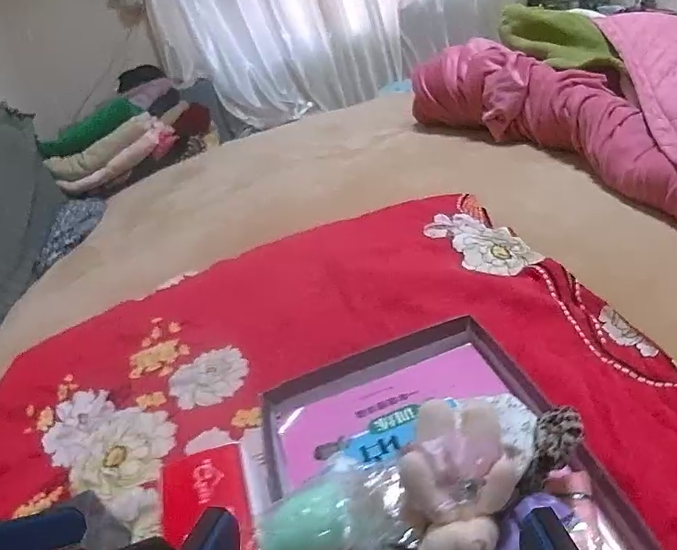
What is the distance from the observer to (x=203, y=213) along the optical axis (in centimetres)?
113.3

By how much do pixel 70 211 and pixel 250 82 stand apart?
4.649 feet

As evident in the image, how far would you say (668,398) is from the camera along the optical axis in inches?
12.99

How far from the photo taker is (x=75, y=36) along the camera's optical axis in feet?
7.28

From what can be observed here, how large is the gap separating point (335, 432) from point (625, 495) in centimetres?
25.3

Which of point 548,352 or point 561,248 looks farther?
point 561,248

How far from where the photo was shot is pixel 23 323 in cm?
96.7

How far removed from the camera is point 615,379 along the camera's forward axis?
369 mm

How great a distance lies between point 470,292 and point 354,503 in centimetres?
32.7

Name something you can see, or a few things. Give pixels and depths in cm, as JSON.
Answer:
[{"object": "pink booklet", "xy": [394, 415], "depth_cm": 41.4}, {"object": "red floral blanket", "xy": [332, 290], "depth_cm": 63.3}, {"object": "shallow box", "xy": [635, 540], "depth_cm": 23.2}]

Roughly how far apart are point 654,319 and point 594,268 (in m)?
0.12

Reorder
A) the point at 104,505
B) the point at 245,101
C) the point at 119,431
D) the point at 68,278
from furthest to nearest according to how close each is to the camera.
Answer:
the point at 245,101 > the point at 68,278 > the point at 119,431 > the point at 104,505

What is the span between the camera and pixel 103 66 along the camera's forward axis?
2.38 m

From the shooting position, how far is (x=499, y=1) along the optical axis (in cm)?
271.8

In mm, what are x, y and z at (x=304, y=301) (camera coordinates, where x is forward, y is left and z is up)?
(632, 45, -35)

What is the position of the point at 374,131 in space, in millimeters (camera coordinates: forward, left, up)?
(1358, -95, 422)

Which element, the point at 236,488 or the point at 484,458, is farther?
the point at 236,488

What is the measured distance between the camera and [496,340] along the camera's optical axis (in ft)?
1.38
